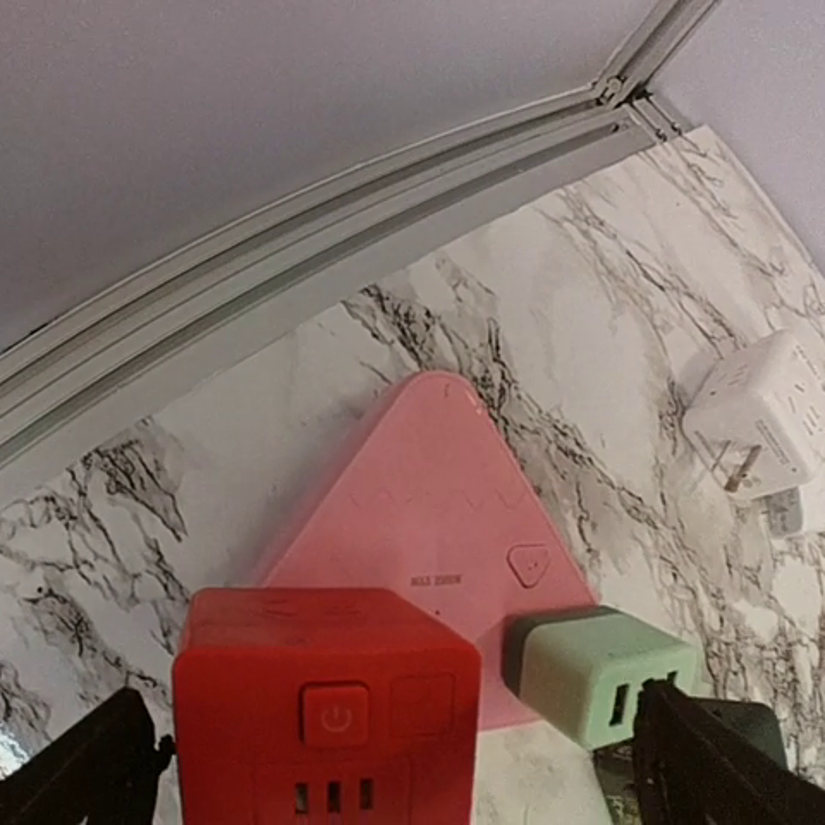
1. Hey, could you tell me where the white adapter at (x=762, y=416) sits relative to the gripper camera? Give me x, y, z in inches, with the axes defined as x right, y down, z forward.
(6.4, -0.1, 8.6)
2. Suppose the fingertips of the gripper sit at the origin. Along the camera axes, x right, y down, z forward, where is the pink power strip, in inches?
(0.4, -1.1, 2.9)
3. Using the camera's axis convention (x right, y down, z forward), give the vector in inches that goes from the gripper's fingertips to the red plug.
(-0.5, -0.1, 0.1)
